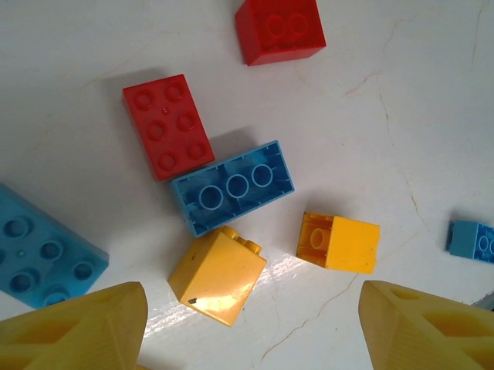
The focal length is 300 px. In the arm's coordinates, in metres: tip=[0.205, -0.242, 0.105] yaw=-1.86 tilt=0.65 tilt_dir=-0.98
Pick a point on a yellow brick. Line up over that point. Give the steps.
Yellow brick: at (217, 274)
Going straight down, the gripper lands at: (197, 260)
Offset right in the picture ≈ 0.009 m
Offset up in the picture ≈ -0.007 m
Picture right, in the arm's axes = (cos(yaw), sin(yaw)) = (cos(-1.86), sin(-1.86)) = (-0.285, -0.958)
Picture up, in the arm's axes = (-sin(yaw), cos(yaw)) = (0.958, -0.285)
Move = offset right × picture right + offset up × picture up = 0.009 × (-0.285, -0.958) + (-0.007) × (0.958, -0.285) = (-0.009, -0.007) m
Goal = tip + move = (0.205, -0.242) + (-0.009, -0.007) = (0.196, -0.249) m
Distance to move = √((-0.009)² + (-0.007)²) = 0.011 m
Lined up to begin with (within 0.02 m)? 0.011 < 0.02, so yes
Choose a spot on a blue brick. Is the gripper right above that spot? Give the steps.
Blue brick: at (221, 192)
Going straight down, the gripper lands at: (197, 260)
Offset right in the picture ≈ 0.015 m
Offset up in the picture ≈ 0.034 m
Picture right, in the arm's axes = (cos(yaw), sin(yaw)) = (cos(-1.86), sin(-1.86)) = (-0.285, -0.958)
Picture up, in the arm's axes = (-sin(yaw), cos(yaw)) = (0.958, -0.285)
Move = offset right × picture right + offset up × picture up = 0.015 × (-0.285, -0.958) + 0.034 × (0.958, -0.285) = (0.028, -0.024) m
Goal = tip + move = (0.205, -0.242) + (0.028, -0.024) = (0.233, -0.266) m
Distance to move = √(0.028² + (-0.024)²) = 0.037 m
Lined up (within 0.02 m)? 0.037 ≥ 0.02, so no
